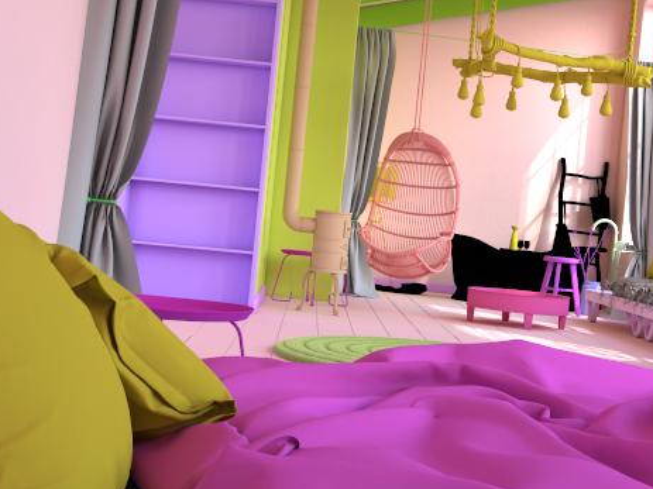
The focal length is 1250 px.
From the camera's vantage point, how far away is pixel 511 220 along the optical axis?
14.8 metres

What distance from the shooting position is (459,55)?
14.8 meters

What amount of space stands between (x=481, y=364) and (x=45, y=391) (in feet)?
5.34

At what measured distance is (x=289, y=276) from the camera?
37.9 ft

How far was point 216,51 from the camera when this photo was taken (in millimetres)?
9540

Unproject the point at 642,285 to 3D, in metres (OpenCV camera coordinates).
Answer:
(2.73, 0.35, 10.69)

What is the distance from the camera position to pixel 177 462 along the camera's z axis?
7.42ft

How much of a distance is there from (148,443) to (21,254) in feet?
2.18

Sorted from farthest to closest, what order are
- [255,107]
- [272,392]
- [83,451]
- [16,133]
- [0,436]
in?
[255,107] > [16,133] > [272,392] > [83,451] > [0,436]

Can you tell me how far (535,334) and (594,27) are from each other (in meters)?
6.12

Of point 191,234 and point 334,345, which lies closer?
point 334,345

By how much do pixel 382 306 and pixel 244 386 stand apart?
352 inches

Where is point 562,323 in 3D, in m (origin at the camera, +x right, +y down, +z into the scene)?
(2.04, 0.68, 10.73)

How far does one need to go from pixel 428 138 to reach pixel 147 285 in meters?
2.96

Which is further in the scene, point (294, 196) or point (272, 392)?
point (294, 196)

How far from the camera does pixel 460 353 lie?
125 inches

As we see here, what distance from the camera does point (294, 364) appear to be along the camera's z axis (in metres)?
3.06

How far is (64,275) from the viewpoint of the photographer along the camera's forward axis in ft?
7.49

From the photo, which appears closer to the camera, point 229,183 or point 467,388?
point 467,388

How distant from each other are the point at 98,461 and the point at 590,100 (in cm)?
1361

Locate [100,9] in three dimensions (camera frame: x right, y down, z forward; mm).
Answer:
(-840, -880, 4704)

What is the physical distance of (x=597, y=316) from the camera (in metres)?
13.1

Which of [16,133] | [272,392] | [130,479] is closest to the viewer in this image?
[130,479]
